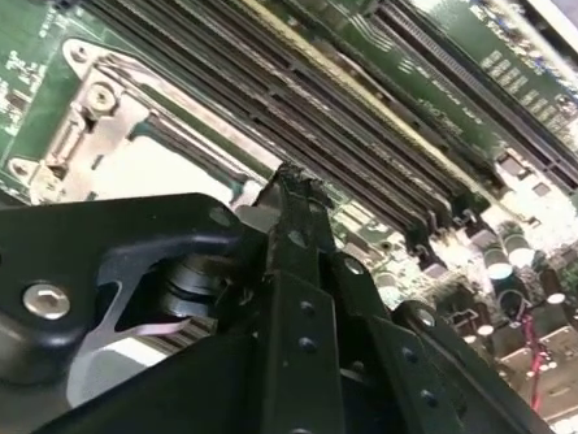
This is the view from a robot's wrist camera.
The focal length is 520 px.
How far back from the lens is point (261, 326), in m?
0.087 m.
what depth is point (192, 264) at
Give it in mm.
104 mm.
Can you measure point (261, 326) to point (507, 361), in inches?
6.3 in.
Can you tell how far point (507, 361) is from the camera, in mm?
212 mm.
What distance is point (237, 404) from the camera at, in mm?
72 mm.
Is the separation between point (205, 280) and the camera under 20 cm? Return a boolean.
True
